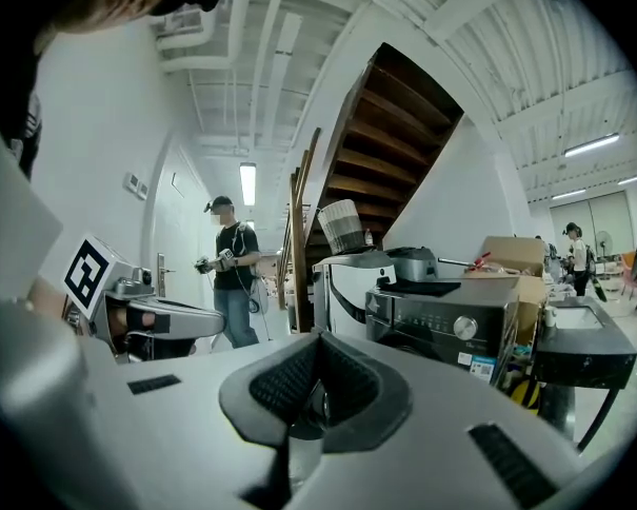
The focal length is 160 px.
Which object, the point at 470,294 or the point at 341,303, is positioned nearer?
the point at 470,294

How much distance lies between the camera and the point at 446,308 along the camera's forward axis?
384 mm

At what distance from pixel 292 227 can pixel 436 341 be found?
6.338ft

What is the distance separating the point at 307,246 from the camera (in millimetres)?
2116

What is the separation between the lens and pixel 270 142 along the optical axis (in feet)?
5.033

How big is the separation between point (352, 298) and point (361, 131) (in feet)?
4.532

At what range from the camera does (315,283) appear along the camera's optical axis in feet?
4.858

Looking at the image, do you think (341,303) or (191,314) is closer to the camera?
(191,314)

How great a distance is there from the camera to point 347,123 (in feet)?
3.476

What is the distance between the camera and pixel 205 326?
0.127m

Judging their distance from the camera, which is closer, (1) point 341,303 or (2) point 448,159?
(1) point 341,303

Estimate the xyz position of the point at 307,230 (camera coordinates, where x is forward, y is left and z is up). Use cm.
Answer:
(194.6, 13.1, 30.6)

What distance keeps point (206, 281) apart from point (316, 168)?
81.26 inches

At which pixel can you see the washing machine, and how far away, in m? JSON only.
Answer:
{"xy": [452, 327], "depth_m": 0.359}

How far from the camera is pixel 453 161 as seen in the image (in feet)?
4.213

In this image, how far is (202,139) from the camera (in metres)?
1.226

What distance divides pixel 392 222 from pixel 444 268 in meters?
0.996

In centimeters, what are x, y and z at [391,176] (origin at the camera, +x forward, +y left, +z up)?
(158.5, -81.1, 88.7)
